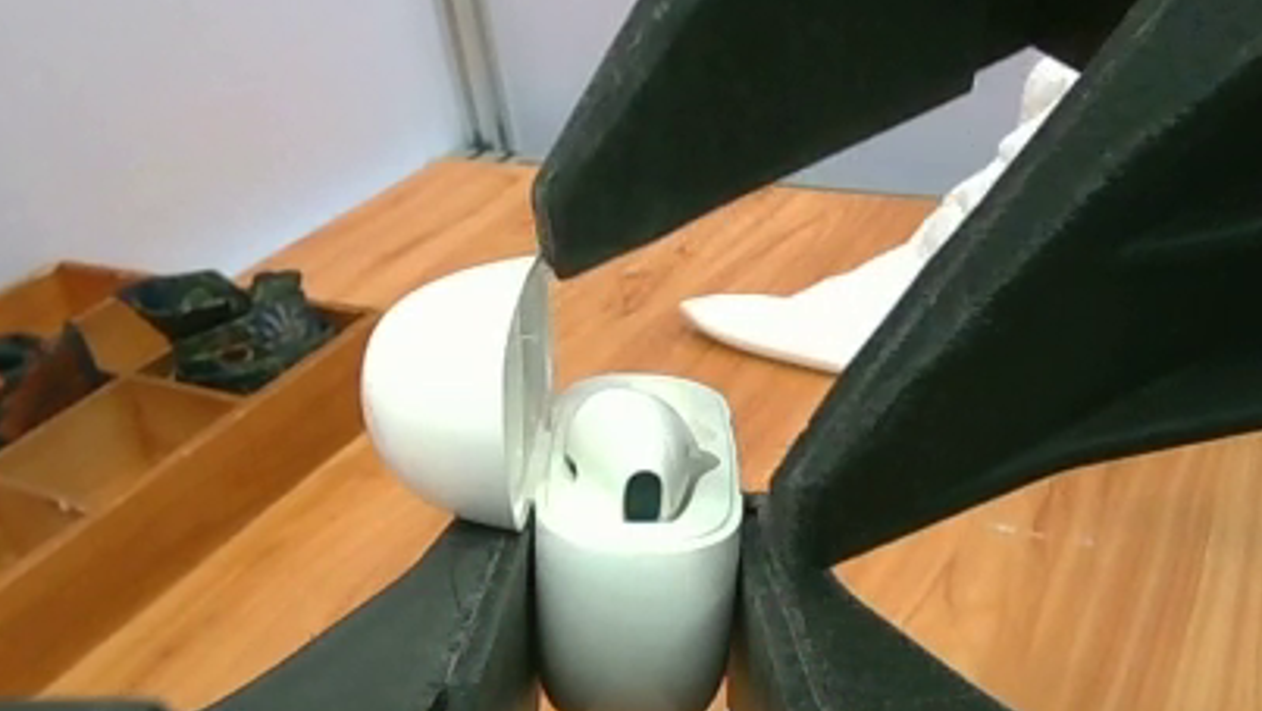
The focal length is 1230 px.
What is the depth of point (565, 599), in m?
0.112
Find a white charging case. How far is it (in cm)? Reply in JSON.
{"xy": [634, 596], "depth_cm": 11.0}
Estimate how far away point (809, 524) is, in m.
0.106
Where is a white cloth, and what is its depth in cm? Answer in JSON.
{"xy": [815, 327], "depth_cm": 60.5}
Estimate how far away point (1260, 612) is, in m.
0.404
